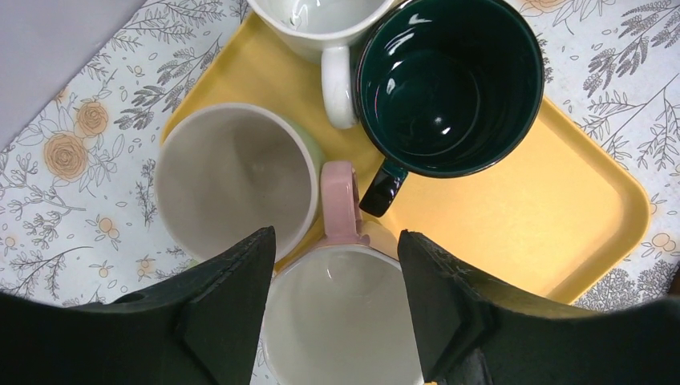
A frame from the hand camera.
Is the surface at (209, 322) at less than 0.1m from the camera?
yes
what depth is the surface at (507, 243) at
(Unit: m) A rough figure will do.
0.25
How far from the camera would you say the surface at (386, 195) is in m? A rough figure will do.
0.19
Taking the surface at (371, 62) as the reference, how far behind it is the surface at (564, 84) in depth in m? A rough figure will do.
0.06
Give me the range from the camera to the surface at (133, 16). (Unit: m) A rough figure will do.
0.26
